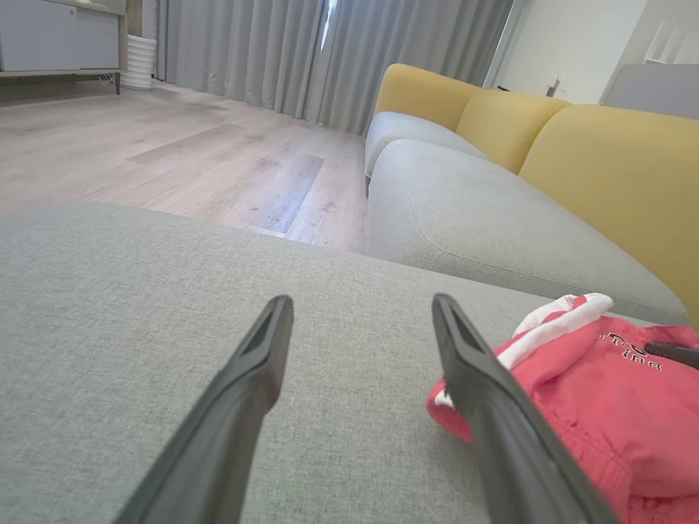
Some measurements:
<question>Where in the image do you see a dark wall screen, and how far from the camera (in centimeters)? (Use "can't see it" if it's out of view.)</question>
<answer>can't see it</answer>
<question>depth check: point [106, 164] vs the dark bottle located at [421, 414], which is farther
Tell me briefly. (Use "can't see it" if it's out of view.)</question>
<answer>can't see it</answer>
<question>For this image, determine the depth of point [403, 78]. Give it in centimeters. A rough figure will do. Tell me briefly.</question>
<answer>By my estimate, point [403, 78] is 254 cm from the camera.</answer>
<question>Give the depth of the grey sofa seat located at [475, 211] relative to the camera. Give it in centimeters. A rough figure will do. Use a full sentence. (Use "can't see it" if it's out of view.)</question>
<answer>The camera is separated from the grey sofa seat located at [475, 211] by 70 cm.</answer>
